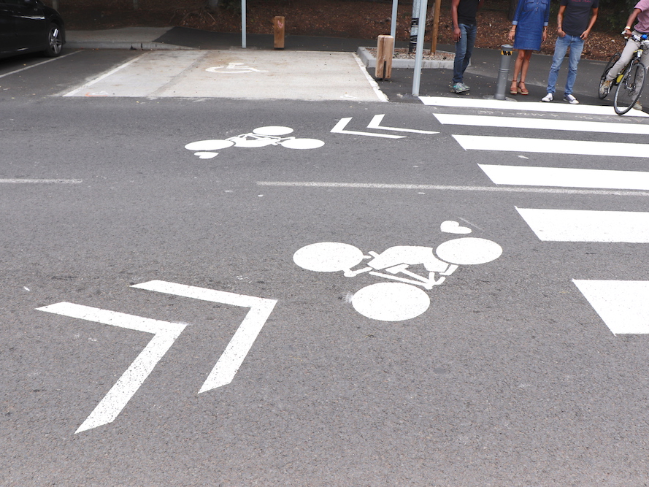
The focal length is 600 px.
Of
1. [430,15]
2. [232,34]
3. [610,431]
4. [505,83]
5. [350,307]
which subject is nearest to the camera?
[610,431]

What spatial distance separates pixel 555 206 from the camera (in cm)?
542

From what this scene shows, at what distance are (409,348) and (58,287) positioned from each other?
7.39ft

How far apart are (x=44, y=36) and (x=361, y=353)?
12.4 meters

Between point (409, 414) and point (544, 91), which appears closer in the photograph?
point (409, 414)

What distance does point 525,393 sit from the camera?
9.60ft

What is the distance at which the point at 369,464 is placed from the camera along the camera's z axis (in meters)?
2.48

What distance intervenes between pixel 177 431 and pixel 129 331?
922 mm

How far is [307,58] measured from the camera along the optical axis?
14.0m

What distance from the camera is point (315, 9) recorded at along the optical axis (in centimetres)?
2137

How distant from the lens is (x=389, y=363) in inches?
123

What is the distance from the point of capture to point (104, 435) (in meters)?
2.59

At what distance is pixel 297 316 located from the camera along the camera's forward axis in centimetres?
354

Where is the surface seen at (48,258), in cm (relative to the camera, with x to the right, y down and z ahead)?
(-194, 10, 424)

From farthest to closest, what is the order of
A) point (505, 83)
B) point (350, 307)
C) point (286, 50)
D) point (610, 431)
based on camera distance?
point (286, 50) > point (505, 83) > point (350, 307) > point (610, 431)

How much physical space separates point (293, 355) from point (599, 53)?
52.6 feet

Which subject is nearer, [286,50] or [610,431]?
[610,431]

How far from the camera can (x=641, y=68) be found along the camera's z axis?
8.97m

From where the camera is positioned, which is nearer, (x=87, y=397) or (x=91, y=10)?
(x=87, y=397)

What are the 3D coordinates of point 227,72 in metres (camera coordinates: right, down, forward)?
(-1.93, -3.39, 11.98)

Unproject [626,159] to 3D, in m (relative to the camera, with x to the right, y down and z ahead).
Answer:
(3.50, -0.97, 7.04)

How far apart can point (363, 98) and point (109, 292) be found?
6.92m

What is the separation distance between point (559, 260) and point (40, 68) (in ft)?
36.7
